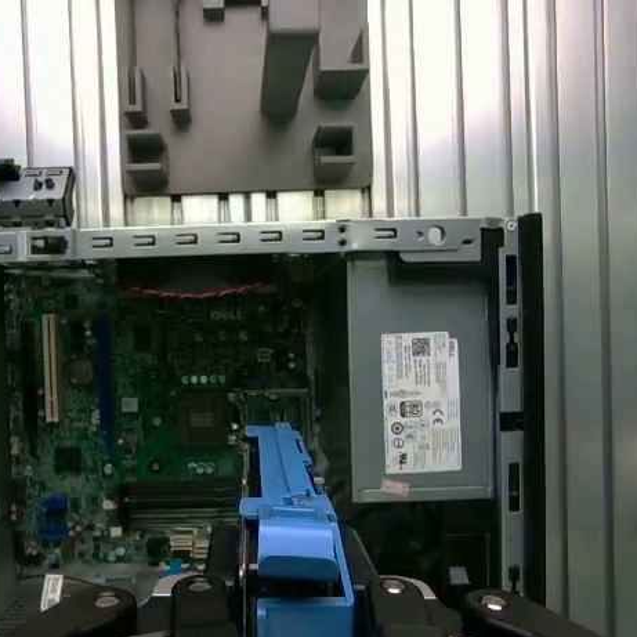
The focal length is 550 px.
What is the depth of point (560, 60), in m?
0.451
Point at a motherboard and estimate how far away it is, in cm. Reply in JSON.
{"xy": [138, 386], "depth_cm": 44.3}
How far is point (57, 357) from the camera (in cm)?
43.0
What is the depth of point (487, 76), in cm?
45.1
